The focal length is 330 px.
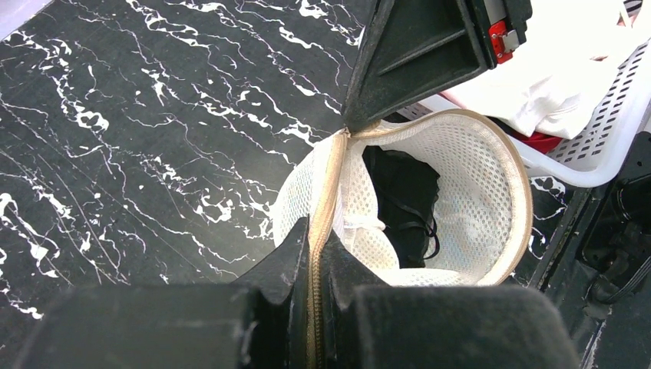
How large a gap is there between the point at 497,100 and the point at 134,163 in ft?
1.29

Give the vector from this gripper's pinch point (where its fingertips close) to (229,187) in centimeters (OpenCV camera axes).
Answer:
(-10.0, -1.9, 23.0)

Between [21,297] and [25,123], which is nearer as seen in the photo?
[21,297]

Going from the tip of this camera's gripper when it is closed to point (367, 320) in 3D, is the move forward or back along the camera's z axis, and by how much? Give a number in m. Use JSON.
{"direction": "back", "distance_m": 0.116}

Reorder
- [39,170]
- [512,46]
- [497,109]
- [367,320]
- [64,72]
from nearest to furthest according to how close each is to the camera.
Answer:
[367,320]
[512,46]
[497,109]
[39,170]
[64,72]

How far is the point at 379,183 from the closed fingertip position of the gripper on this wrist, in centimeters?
18.6

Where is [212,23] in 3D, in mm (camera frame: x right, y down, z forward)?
(-146, -223, 448)

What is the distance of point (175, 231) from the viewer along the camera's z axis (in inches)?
14.24

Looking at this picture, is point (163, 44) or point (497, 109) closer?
point (497, 109)

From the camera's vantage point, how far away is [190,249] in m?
0.36

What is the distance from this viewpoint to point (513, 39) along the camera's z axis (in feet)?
0.51

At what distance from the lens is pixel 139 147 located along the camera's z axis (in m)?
0.39

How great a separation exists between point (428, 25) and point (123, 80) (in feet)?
1.29

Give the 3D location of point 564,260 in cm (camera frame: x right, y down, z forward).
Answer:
(27.5, 8.2, 36.8)

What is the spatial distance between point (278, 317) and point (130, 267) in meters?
0.36

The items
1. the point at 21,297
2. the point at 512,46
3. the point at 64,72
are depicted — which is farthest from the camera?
the point at 64,72

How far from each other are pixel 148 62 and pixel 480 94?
0.40m

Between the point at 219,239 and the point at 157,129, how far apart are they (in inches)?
6.17

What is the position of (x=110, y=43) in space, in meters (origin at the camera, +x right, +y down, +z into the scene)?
(-0.275, -0.190, 0.432)

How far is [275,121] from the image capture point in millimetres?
406

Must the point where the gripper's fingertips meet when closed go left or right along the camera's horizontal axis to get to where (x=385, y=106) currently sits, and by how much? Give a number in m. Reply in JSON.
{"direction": "right", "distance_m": 0.040}

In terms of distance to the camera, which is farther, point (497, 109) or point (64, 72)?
point (64, 72)

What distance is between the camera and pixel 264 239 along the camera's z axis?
363 mm

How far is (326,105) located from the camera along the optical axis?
416 mm

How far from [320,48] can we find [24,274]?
42.7 centimetres

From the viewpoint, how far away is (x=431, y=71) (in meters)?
0.18

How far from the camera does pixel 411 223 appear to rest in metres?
0.31
